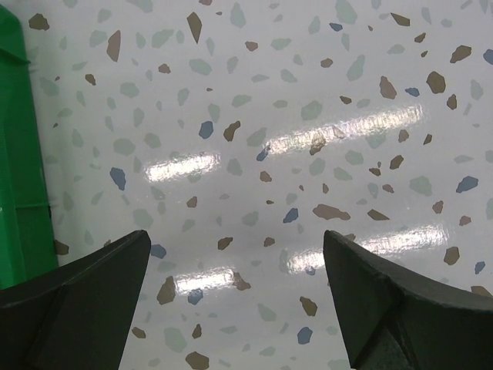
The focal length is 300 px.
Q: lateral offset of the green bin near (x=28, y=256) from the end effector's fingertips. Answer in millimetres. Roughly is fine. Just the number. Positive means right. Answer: -162
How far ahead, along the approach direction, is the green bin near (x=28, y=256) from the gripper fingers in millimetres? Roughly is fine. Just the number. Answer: 32
